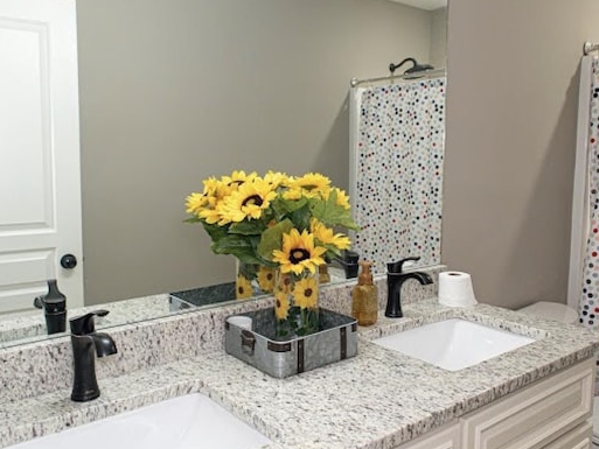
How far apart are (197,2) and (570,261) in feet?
7.25

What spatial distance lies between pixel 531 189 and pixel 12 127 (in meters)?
2.07

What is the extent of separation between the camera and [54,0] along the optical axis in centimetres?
118

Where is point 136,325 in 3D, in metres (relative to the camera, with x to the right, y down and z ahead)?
(-0.38, 0.24, 1.30)

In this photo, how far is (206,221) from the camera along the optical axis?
137 centimetres

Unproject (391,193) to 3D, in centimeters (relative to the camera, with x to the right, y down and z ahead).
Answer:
(31, -11, 189)

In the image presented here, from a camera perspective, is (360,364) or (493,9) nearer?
(360,364)

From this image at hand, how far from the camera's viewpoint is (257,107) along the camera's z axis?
151 cm

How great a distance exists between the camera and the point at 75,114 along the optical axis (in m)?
1.23

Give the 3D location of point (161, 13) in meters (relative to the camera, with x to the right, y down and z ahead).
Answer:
(-0.33, -0.51, 1.32)

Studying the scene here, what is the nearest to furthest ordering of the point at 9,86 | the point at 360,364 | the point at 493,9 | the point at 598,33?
the point at 9,86
the point at 360,364
the point at 493,9
the point at 598,33

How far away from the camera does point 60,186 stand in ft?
4.03

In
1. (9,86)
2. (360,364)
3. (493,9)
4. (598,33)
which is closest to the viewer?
(9,86)

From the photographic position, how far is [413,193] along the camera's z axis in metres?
1.97

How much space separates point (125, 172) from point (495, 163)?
1511 mm

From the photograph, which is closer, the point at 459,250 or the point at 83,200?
the point at 83,200

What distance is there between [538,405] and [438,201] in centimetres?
82

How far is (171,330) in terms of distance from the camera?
1.34m

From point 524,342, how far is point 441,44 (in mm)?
1038

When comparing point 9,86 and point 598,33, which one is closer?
point 9,86

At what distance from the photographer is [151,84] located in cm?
132

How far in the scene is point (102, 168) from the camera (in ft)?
4.20

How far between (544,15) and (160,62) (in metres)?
1.79
